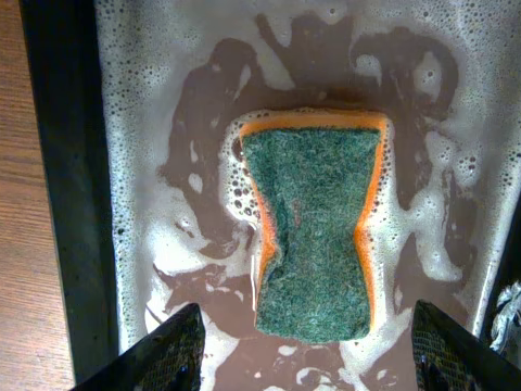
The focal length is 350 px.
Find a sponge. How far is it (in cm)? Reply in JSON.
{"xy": [315, 150], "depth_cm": 12.6}
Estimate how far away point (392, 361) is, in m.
0.169
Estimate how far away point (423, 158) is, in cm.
14.0
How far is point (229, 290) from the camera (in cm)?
17.2
